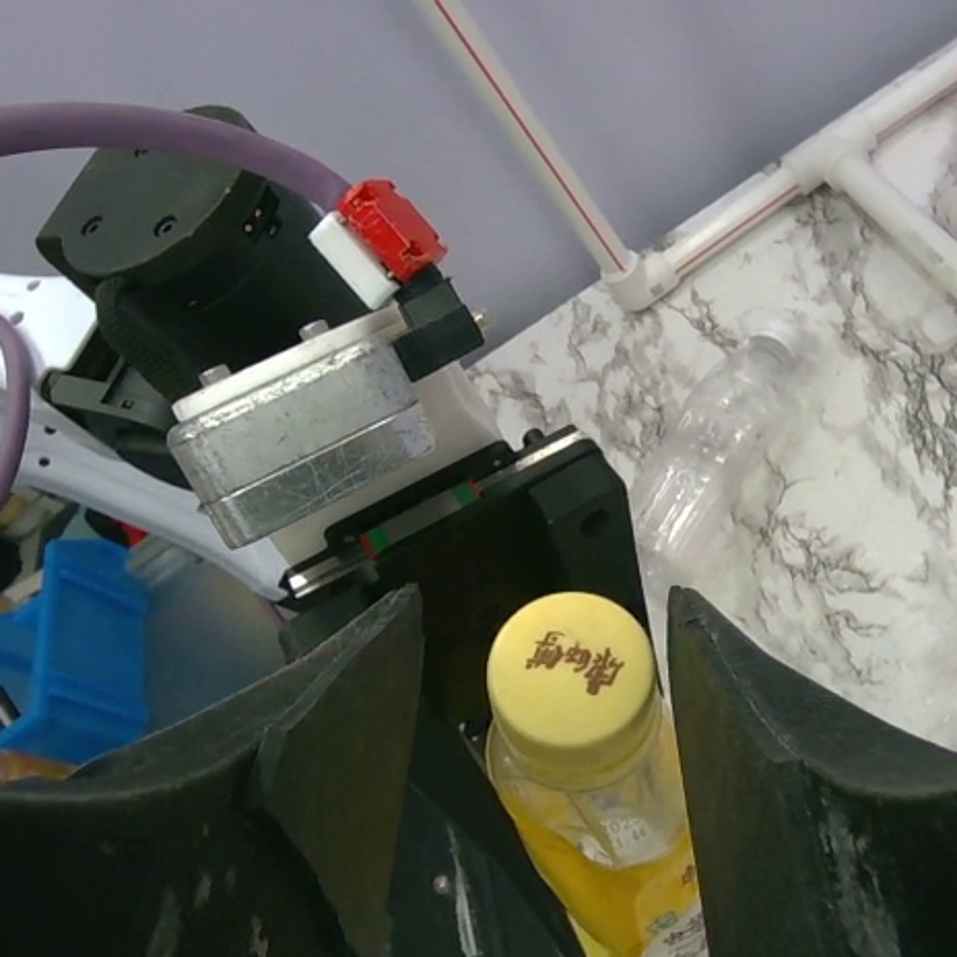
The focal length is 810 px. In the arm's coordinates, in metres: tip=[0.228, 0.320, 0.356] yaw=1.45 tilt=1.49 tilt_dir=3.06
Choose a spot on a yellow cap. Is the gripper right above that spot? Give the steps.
Yellow cap: pixel (572, 665)
Going straight down, the gripper lands at: (541, 606)
Error right in the image ≈ 0.006 m
Error up in the image ≈ -0.013 m
Image right, in the arm's axes = (cos(yaw), sin(yaw)) = (cos(1.45), sin(1.45)) = (0.121, 0.993)
Image up, in the arm's axes = (-sin(yaw), cos(yaw)) = (-0.993, 0.121)
Move = error right × image right + error up × image up = 0.006 × (0.121, 0.993) + (-0.013) × (-0.993, 0.121) = (0.014, 0.004) m
Target = tip + move = (0.228, 0.320) + (0.014, 0.004) = (0.242, 0.324) m
Length of the move = √(0.014² + 0.004²) = 0.015 m
Lined up (within 0.02 m)? 0.015 < 0.02, so yes
